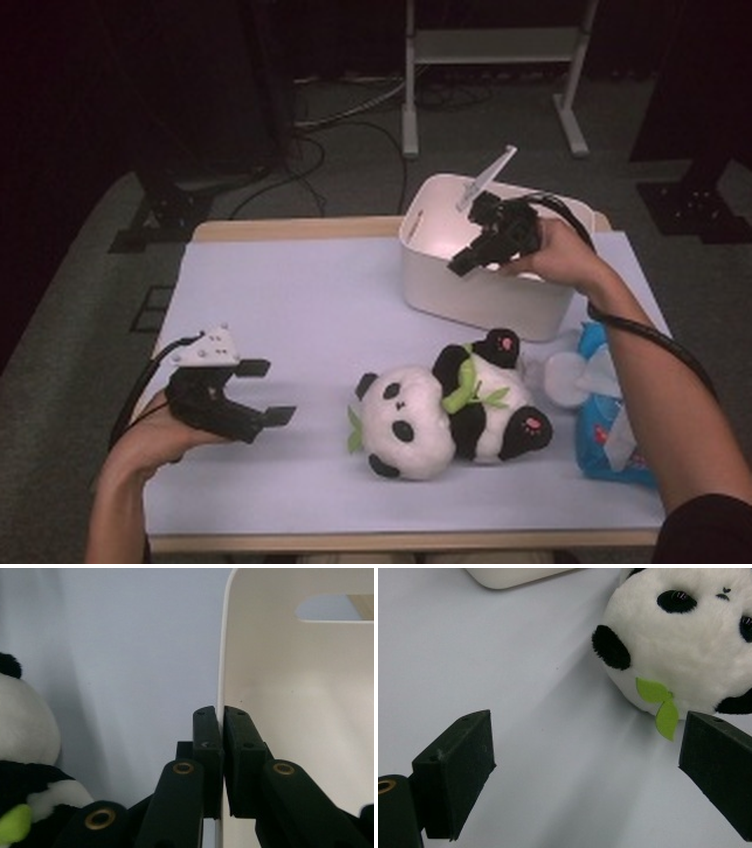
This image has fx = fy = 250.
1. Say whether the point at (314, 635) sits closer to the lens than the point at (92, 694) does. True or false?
true
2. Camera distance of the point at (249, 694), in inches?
9.4 inches
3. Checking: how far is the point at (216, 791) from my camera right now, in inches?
3.1 inches
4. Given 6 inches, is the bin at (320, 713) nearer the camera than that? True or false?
false
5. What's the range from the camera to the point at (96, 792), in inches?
9.2 inches
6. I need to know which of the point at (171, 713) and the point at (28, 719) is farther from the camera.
the point at (171, 713)
